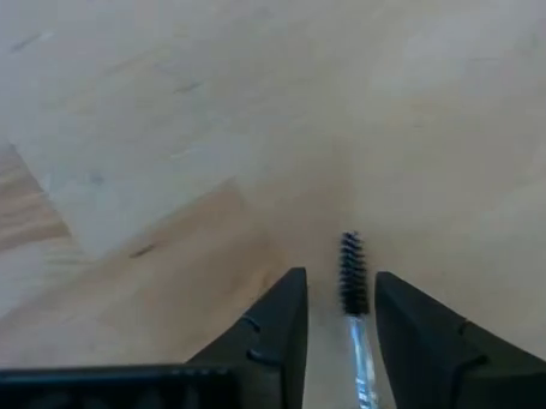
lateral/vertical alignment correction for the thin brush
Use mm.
Shift 2 mm right and 2 mm up.

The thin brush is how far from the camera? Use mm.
Estimated at 111 mm.

